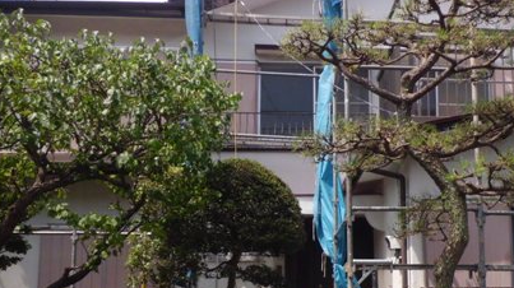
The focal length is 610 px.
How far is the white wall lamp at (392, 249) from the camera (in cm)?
641.2
